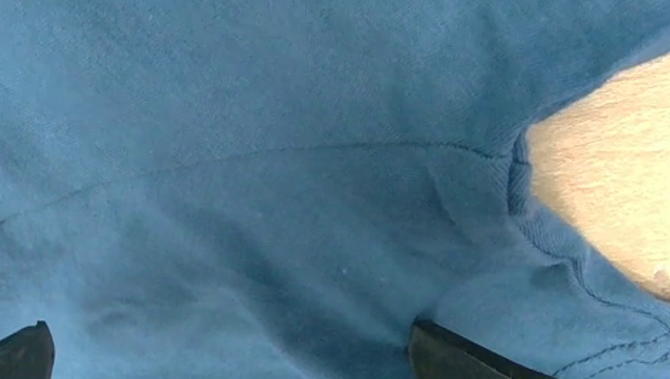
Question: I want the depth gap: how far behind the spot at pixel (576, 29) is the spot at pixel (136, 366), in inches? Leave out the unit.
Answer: 2.3

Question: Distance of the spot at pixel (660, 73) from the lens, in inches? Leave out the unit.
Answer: 4.5

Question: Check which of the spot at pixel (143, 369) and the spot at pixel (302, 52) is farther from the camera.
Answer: spot at pixel (143, 369)

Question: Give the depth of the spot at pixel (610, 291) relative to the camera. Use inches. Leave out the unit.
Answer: 5.7

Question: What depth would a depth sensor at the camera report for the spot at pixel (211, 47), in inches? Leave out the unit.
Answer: 4.3

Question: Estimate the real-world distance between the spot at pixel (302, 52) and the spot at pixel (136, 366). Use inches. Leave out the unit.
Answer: 4.1

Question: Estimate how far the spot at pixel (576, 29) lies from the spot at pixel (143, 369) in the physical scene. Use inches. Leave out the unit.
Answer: 5.2

